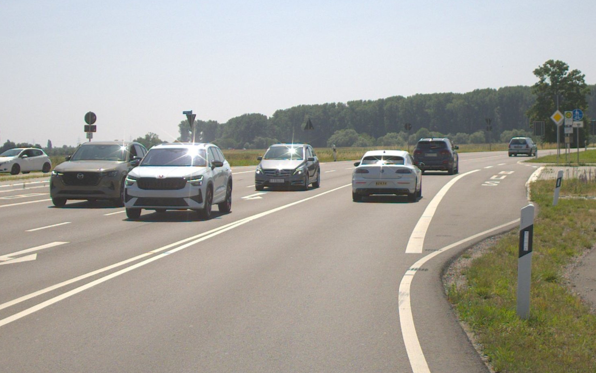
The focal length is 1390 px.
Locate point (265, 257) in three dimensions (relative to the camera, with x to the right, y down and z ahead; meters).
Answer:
(-0.46, 1.01, 19.87)

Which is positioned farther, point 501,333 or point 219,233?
point 219,233

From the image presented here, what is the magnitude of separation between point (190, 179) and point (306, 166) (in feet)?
56.8

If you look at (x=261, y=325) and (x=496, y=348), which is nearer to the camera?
(x=496, y=348)

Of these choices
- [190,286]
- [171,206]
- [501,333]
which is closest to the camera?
[501,333]

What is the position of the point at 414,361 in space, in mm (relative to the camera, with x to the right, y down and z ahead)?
(860, 1285, 10274)

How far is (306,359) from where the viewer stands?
10318 millimetres

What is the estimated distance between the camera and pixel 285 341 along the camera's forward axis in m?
11.4

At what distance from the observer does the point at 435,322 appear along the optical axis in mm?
12741

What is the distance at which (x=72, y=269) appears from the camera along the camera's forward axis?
58.9 ft

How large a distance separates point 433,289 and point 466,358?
524 centimetres

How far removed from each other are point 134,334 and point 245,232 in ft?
44.8

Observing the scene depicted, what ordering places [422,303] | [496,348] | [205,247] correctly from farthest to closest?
[205,247], [422,303], [496,348]

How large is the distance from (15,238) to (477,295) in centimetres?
1114

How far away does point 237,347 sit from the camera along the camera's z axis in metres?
11.1

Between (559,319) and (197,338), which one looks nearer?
(197,338)

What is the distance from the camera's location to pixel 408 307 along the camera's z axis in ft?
45.6

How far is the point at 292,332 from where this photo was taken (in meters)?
12.0

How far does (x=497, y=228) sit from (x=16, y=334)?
1668 centimetres

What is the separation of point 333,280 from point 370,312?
3176 millimetres

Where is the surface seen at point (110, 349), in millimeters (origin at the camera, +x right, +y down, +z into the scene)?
(-1463, 1265, 10846)

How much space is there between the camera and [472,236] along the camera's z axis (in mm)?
24785

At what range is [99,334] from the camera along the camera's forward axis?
1168cm
